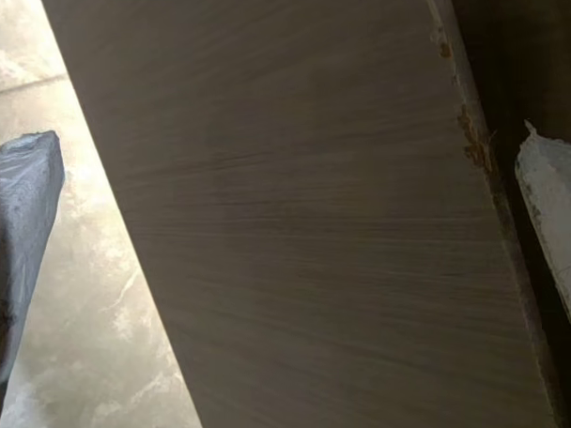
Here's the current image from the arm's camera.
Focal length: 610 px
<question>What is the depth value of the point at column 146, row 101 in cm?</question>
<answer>27.0 cm</answer>
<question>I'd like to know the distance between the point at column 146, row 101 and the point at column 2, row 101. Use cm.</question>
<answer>28.5 cm</answer>
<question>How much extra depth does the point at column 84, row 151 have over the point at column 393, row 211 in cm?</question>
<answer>34.5 cm</answer>
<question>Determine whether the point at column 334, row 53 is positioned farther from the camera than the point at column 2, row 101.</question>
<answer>no</answer>
